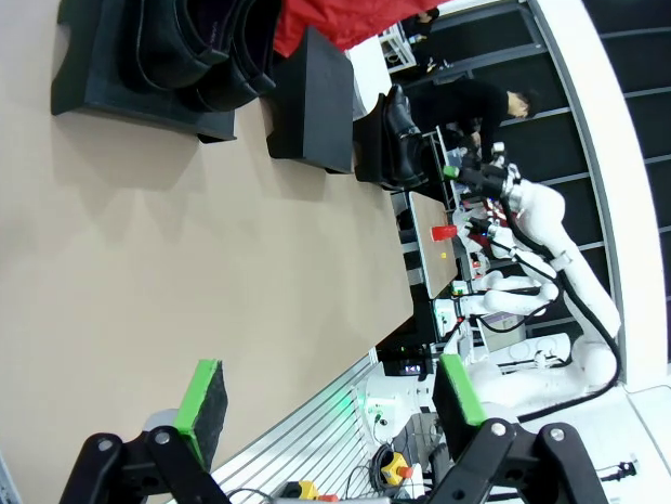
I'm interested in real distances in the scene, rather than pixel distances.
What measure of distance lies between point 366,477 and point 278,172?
33.82 inches

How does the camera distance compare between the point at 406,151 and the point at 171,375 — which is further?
the point at 406,151

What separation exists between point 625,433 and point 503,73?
4625 millimetres

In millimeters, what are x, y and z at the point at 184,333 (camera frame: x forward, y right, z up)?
(415, -171, -91)

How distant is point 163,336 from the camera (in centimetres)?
38.4

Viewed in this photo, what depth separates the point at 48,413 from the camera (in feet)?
0.78

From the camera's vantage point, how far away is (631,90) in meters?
3.59

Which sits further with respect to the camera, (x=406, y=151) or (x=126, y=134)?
(x=406, y=151)

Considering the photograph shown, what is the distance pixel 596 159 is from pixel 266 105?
471.5 cm

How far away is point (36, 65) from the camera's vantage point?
0.27 meters

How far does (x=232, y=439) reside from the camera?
43.7cm

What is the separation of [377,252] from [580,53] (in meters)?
4.67

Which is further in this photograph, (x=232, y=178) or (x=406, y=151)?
(x=406, y=151)

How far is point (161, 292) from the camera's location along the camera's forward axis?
1.307 ft

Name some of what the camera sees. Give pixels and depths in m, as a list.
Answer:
- table (205, 274): 0.475 m

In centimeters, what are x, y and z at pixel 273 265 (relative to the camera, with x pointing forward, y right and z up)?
(64.4, -10.3, -2.1)

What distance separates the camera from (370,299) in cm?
106.5

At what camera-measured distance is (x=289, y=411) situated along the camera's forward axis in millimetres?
566
